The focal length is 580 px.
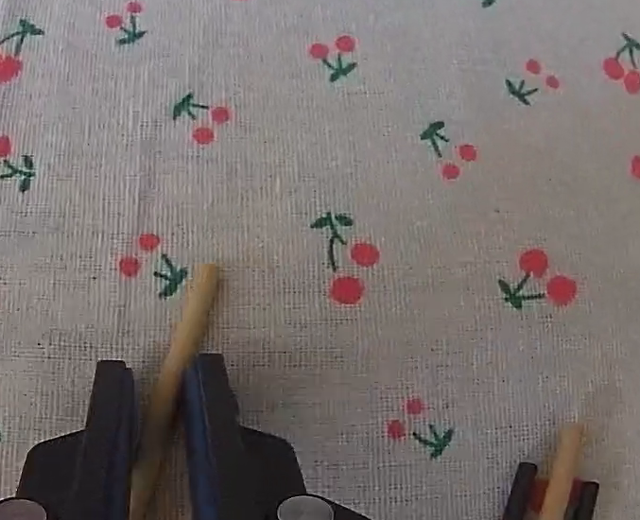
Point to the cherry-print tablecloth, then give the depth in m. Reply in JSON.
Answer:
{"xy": [250, 81], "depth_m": 0.145}

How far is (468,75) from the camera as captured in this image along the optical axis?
0.153 meters

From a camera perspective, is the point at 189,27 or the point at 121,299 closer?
the point at 121,299

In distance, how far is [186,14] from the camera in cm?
14.9

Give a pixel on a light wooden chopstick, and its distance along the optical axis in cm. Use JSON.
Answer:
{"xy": [185, 328], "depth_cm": 12.6}

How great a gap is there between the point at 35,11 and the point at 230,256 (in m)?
0.074

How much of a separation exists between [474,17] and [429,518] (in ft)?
0.364

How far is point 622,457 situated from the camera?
0.131 metres

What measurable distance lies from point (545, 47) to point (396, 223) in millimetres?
62

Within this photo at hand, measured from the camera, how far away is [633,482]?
0.425 feet

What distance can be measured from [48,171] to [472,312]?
0.089 m

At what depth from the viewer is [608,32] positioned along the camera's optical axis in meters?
0.164

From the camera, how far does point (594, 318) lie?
0.139 meters

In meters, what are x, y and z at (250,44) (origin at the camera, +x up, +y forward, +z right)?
(0.047, 0.148, -0.014)

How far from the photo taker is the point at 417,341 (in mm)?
133

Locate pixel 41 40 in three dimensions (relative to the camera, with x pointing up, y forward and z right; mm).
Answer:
(49, 142, -61)

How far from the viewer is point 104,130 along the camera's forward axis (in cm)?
13.7
